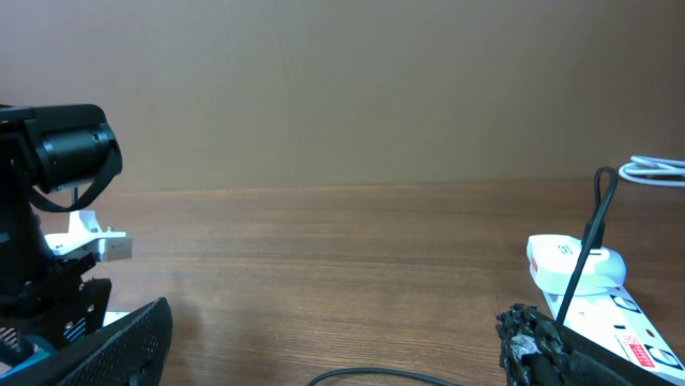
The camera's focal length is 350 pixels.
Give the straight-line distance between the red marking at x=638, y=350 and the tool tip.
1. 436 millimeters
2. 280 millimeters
2. 280 millimeters

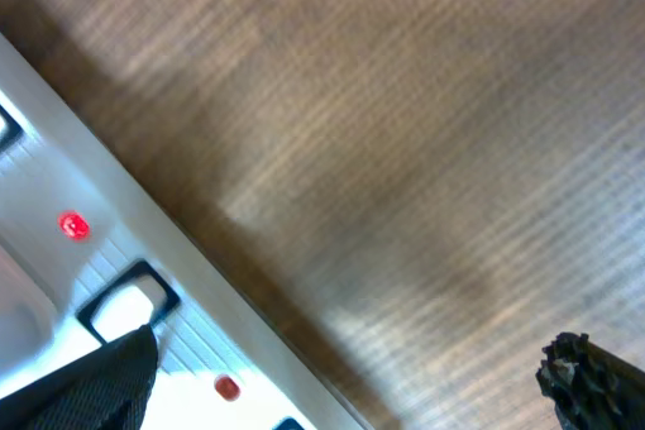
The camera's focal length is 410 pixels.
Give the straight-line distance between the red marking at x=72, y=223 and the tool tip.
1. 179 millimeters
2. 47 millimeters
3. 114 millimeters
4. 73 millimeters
4. 73 millimeters

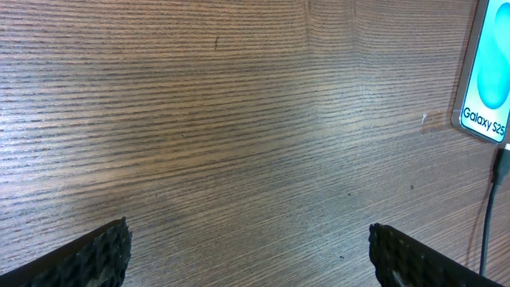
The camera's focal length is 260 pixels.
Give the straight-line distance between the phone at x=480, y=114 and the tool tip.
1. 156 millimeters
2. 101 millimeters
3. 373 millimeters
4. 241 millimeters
4. 241 millimeters

